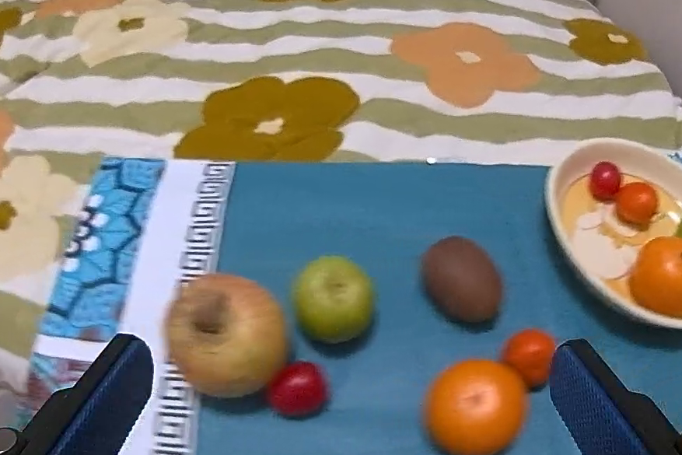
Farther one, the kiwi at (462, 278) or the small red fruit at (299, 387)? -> The kiwi.
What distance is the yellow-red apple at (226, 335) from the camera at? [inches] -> 9.5 inches.
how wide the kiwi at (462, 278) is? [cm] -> 5.1 centimetres.
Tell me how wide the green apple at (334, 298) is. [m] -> 0.050 metres.
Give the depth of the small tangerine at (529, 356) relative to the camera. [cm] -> 26.7 centimetres.
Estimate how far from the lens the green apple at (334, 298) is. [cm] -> 27.7 centimetres.
